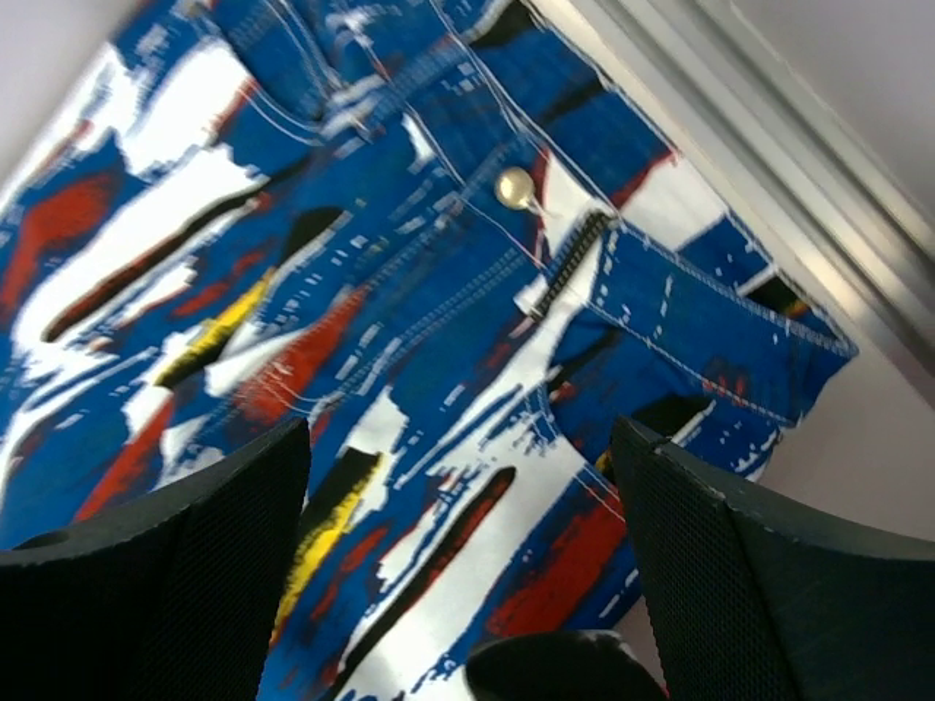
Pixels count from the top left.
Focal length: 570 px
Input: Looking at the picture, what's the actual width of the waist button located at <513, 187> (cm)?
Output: about 1.7 cm
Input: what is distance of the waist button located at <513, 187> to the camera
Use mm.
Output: about 253 mm
